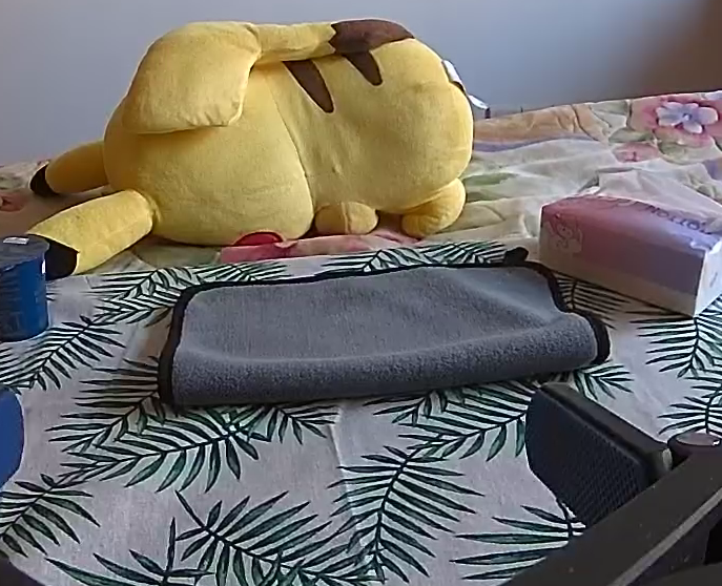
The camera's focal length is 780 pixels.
Prompt: Is point (x=673, y=357) more in the foreground than point (x=150, y=486)?
Response: No

Prompt: Is point (x=653, y=120) more in the foreground than point (x=200, y=199)?
Response: No

Prompt: Is point (x=90, y=564) more in the foreground than point (x=708, y=362)?
Response: Yes

Prompt: Not the pixel distance, the real one: how far is point (x=653, y=120) from point (x=708, y=362)? Round it.
Response: ~0.66 meters

Prompt: Is point (x=399, y=228) nearer than 2 meters to the camera or not?
Response: Yes

Prompt: Estimate the distance that separates point (x=200, y=199) and point (x=399, y=228). Round it.
Response: ~0.21 meters

